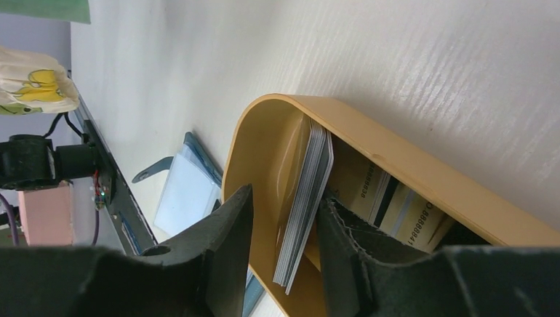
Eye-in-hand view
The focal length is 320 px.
Depth comparison between the spot at (225,28) and the spot at (332,99): which is farther?
Answer:
spot at (225,28)
Estimate depth: the spot at (207,98). [centimetres] A rough figure will do.
Answer:
28
Depth estimate for the spot at (385,214), please. [centimetres] A rough figure will do.
Answer:
15
